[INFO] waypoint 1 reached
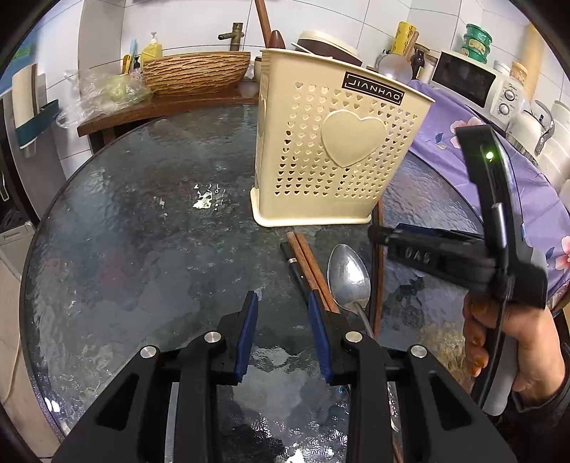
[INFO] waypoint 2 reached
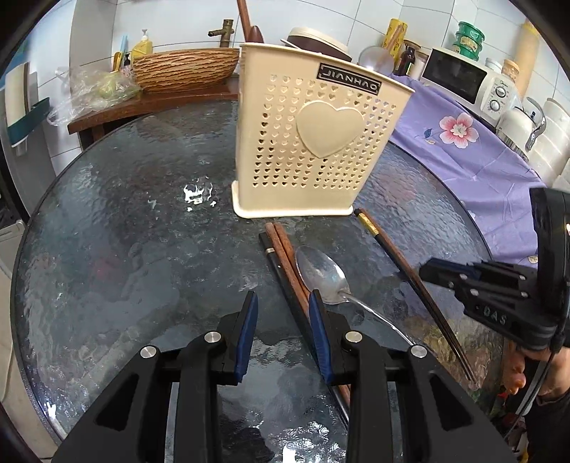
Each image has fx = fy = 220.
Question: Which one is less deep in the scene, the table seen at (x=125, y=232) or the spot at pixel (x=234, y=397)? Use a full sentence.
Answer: Of the table seen at (x=125, y=232) and the spot at pixel (x=234, y=397), the lower depth value goes to the spot at pixel (x=234, y=397).

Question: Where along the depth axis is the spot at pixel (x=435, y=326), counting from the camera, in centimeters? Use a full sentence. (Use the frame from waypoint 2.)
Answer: Seen from the camera, the spot at pixel (x=435, y=326) lies at a depth of 16.8 centimetres.

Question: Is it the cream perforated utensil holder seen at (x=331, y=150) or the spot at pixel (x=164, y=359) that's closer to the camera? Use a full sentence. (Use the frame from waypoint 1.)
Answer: From the camera's viewpoint, the closer of the cream perforated utensil holder seen at (x=331, y=150) and the spot at pixel (x=164, y=359) is the spot at pixel (x=164, y=359).

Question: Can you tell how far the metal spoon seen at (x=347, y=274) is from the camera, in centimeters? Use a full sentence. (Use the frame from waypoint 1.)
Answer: In camera coordinates, the metal spoon seen at (x=347, y=274) has a depth of 17.4 centimetres.

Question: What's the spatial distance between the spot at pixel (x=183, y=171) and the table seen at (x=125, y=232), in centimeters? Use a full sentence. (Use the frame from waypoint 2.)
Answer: The vector from the spot at pixel (x=183, y=171) to the table seen at (x=125, y=232) has a length of 11.1 centimetres.

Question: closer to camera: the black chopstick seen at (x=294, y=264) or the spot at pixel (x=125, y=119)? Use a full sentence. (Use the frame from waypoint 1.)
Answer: From the camera's viewpoint, the closer of the black chopstick seen at (x=294, y=264) and the spot at pixel (x=125, y=119) is the black chopstick seen at (x=294, y=264).

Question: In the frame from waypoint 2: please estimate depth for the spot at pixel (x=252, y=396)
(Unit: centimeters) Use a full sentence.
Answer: The photo places the spot at pixel (x=252, y=396) at a depth of 11.3 centimetres.

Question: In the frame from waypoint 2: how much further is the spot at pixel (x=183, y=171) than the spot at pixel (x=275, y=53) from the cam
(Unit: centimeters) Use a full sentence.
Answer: Depth-wise, the spot at pixel (x=183, y=171) exceeds the spot at pixel (x=275, y=53) by 14.8 centimetres.

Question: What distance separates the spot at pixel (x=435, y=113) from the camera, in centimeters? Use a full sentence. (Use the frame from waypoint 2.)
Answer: Measured from the camera, the spot at pixel (x=435, y=113) is 59.9 centimetres away.

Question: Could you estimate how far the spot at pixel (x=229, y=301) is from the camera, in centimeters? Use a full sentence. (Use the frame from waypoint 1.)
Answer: The spot at pixel (x=229, y=301) appears at a camera distance of 15.7 centimetres.

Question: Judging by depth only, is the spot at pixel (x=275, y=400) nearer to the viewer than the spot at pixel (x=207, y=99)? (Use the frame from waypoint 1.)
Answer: yes

